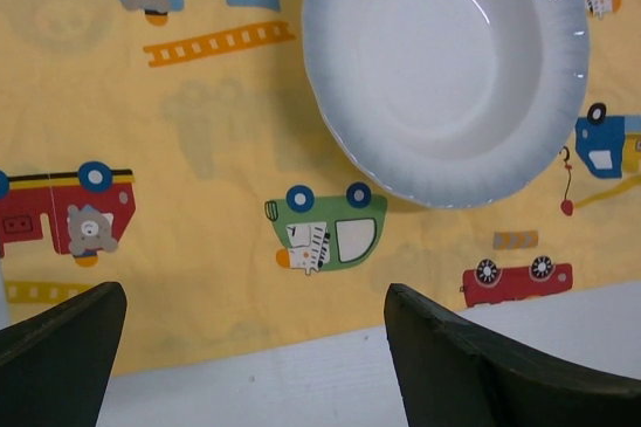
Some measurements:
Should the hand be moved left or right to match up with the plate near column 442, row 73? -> Pretty sure it's right.
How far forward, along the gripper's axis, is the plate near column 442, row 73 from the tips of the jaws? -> Around 202 mm forward.
